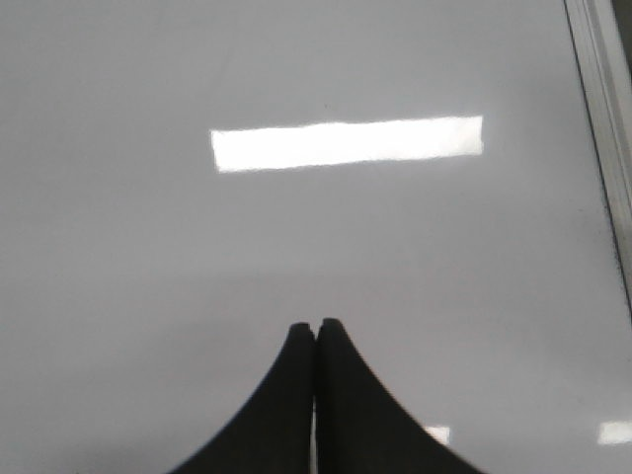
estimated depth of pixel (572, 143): 207 mm.
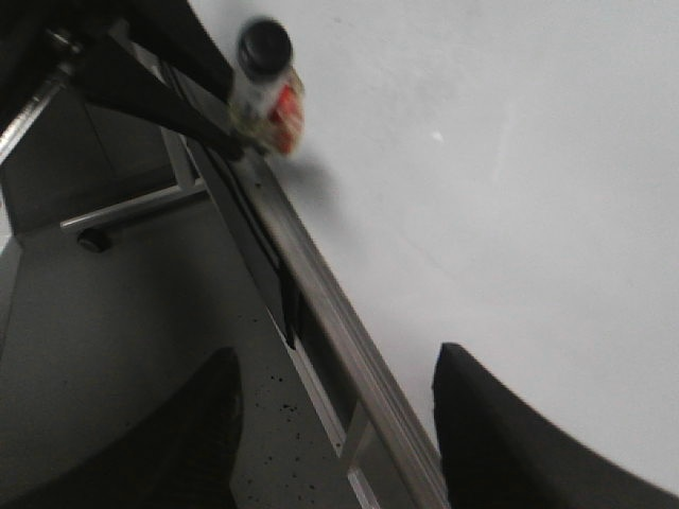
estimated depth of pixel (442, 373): 111 mm.
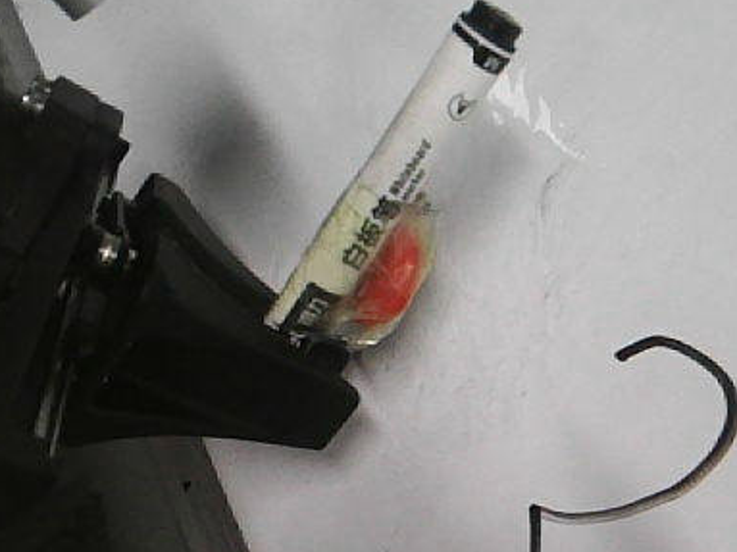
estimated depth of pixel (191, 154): 356 mm.
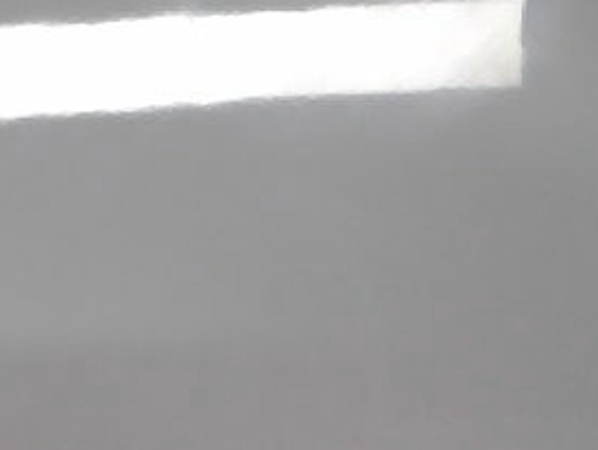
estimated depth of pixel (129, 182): 195 mm.
